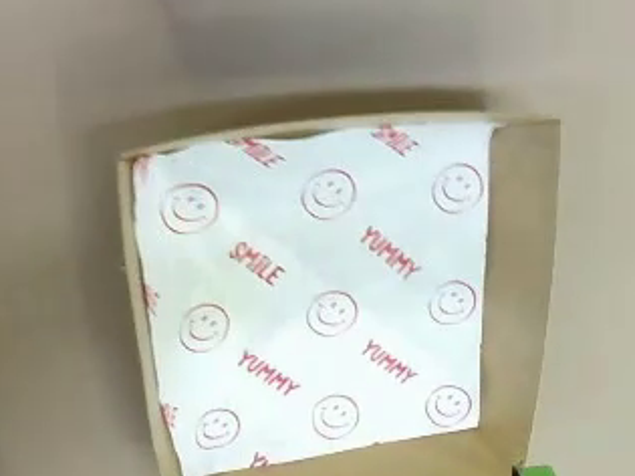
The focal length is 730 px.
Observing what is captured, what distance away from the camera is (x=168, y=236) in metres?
0.228

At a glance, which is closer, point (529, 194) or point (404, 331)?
point (529, 194)

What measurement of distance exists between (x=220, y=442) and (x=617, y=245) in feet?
0.561

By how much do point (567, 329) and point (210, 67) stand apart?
17.1cm

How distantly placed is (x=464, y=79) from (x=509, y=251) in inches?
2.40

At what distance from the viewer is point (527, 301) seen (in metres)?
0.243

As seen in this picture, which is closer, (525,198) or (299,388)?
(525,198)

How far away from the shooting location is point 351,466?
10.71 inches

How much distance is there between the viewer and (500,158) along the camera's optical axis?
9.45 inches

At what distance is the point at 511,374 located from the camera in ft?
0.847

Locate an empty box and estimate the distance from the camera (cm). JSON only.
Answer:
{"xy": [329, 307], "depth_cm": 25.3}

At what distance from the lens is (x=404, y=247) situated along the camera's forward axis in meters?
0.251

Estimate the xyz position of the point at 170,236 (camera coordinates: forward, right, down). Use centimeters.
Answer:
(22.8, -4.7, 0.0)

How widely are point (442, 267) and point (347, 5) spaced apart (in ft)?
0.320

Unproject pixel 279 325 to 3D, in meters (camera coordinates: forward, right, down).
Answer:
(0.253, -0.013, 0.030)

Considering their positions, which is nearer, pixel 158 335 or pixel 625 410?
pixel 158 335

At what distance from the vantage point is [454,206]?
0.815 feet

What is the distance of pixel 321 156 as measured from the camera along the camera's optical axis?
23.2cm
